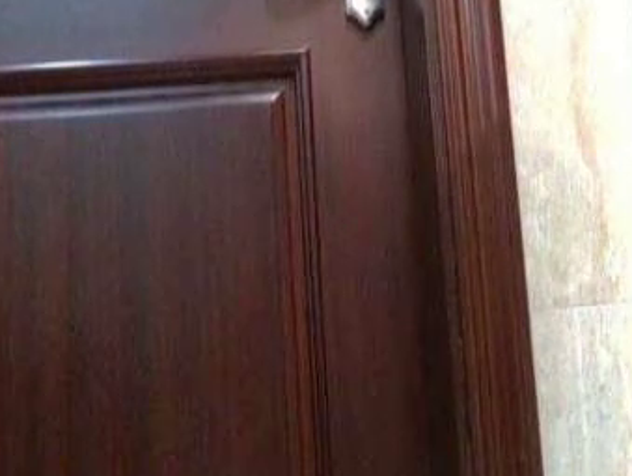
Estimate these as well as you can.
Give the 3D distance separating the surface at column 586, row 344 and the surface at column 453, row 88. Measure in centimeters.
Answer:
About 22.7 cm
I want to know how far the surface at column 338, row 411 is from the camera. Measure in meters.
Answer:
About 0.641 m
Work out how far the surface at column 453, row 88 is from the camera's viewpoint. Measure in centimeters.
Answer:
About 59.5 cm
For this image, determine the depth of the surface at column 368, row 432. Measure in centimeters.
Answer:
About 63.7 cm
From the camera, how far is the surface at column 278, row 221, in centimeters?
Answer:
About 67.5 cm
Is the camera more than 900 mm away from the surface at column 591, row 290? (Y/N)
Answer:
N
